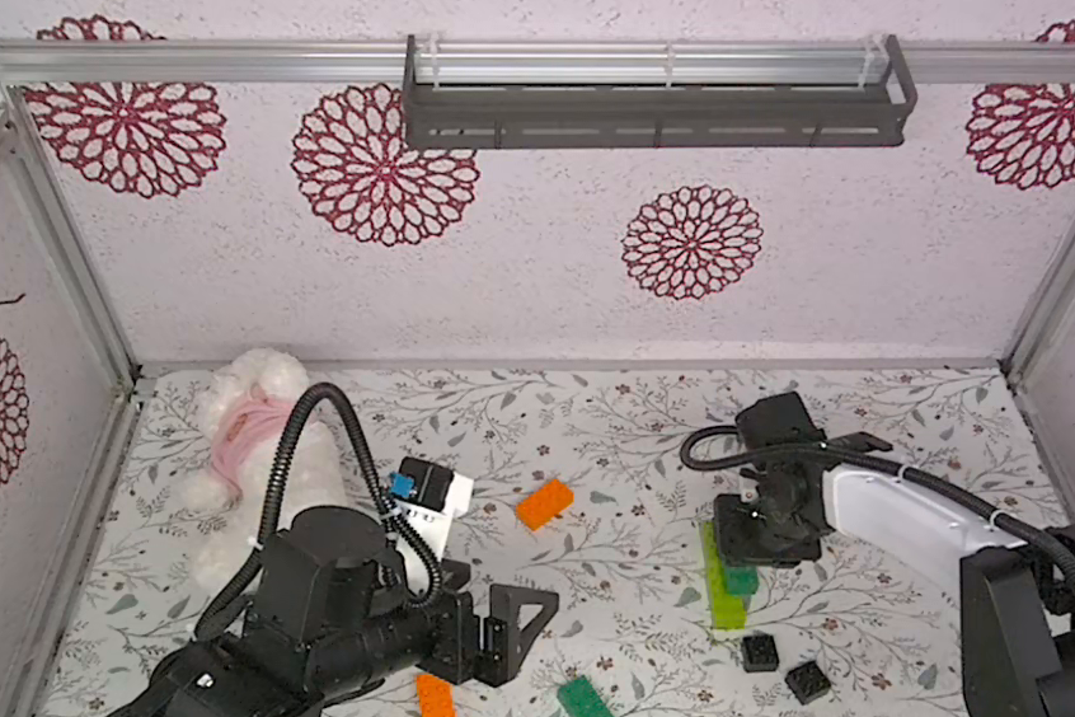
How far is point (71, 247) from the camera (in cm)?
109.9
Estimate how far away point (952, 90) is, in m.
0.99
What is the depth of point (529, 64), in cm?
95.0
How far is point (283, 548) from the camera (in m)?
0.54
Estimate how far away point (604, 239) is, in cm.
114.1
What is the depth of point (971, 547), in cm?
58.0
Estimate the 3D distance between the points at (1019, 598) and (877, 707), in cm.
43.9
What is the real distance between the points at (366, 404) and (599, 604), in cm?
40.8
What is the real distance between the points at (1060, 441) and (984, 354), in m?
0.15
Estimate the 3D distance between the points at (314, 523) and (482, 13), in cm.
60.0
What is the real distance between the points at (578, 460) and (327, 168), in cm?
44.4
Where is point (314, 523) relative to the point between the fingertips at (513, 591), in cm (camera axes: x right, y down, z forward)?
-11.7, -6.4, -16.4
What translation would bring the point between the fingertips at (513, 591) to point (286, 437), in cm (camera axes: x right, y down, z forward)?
-12.7, -11.5, -18.8
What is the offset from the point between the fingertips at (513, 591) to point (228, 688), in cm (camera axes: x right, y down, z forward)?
-15.6, 2.5, -20.4
